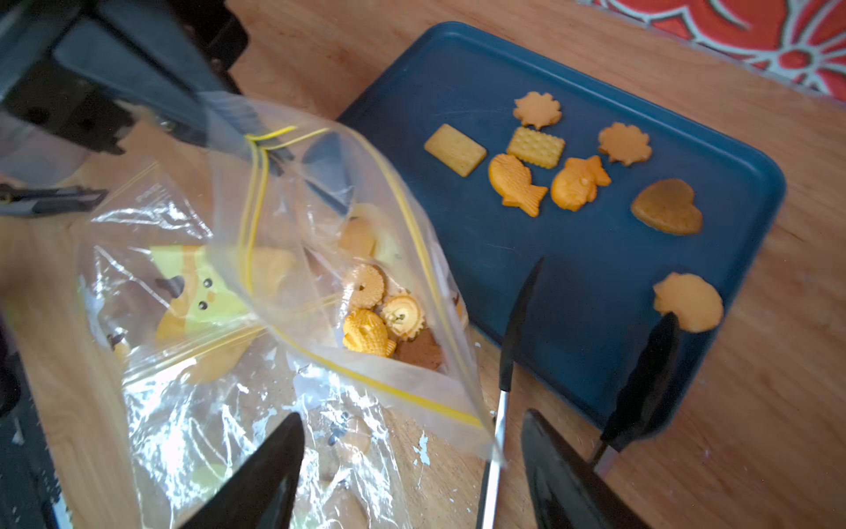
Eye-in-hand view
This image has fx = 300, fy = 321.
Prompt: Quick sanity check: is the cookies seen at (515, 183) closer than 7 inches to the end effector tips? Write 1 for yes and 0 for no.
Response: 0

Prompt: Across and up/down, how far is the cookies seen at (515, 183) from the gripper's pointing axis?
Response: right 3.5 inches and up 1.0 inches

